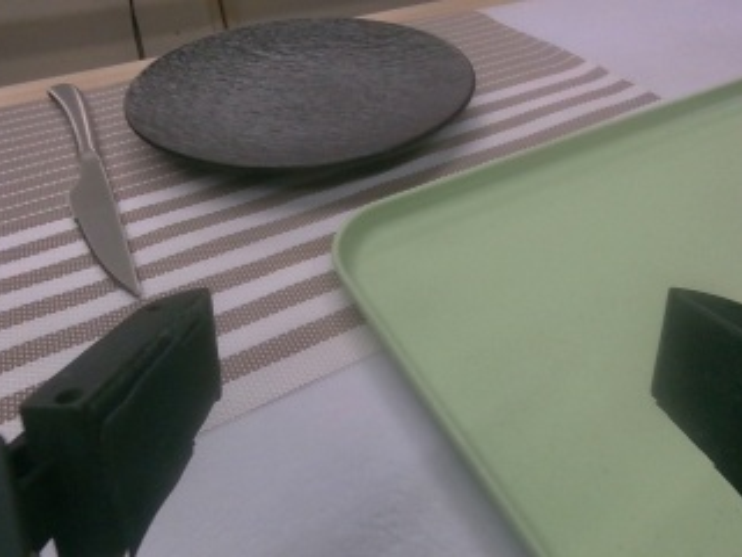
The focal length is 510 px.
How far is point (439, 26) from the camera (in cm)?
42.0
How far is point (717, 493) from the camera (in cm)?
15.2
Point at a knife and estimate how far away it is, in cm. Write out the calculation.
Location: (91, 200)
Edges: (71, 199), (111, 186)
Span in the image = sqrt((111 - 71)^2 + (199 - 186)^2) = 42 px
Physical span: about 2.0 cm
Depth = focal length * physical span / span in the image = 510 * 2.0 / 42 = 24.3 cm
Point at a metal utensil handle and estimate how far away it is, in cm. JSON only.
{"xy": [63, 93], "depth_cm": 33.2}
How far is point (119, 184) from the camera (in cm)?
26.9
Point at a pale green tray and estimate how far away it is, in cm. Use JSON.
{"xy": [511, 268], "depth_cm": 21.7}
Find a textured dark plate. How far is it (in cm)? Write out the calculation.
Location: (295, 93)
Edges: (125, 107), (474, 80)
Span in the image = sqrt((474 - 125)^2 + (107 - 80)^2) = 350 px
Physical span: about 20.3 cm
Depth = focal length * physical span / span in the image = 510 * 20.3 / 350 = 29.6 cm
